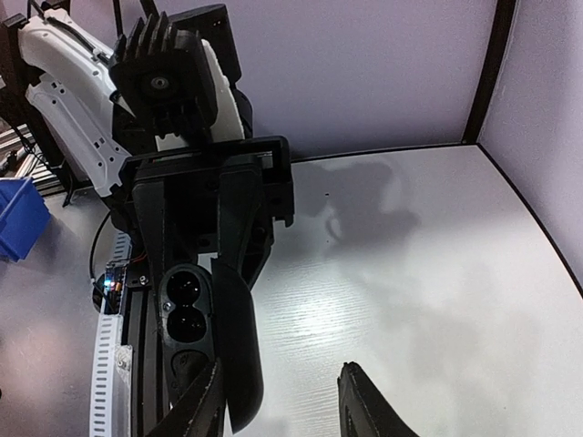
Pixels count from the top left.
I want the one farther from the camera, the spot at pixel (458, 229) or the spot at pixel (345, 87).
The spot at pixel (345, 87), by depth.
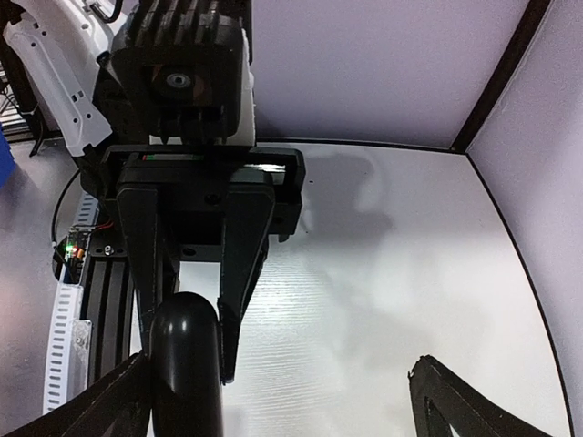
I want the one farther from the camera, the spot at pixel (288, 212) or the spot at pixel (316, 247).
The spot at pixel (316, 247), by depth.
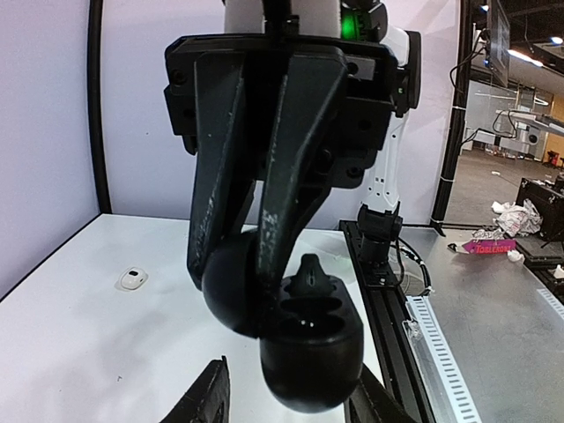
I want the one farther from the camera, the spot at pixel (445, 270) or the spot at pixel (63, 283).
The spot at pixel (445, 270), by depth.
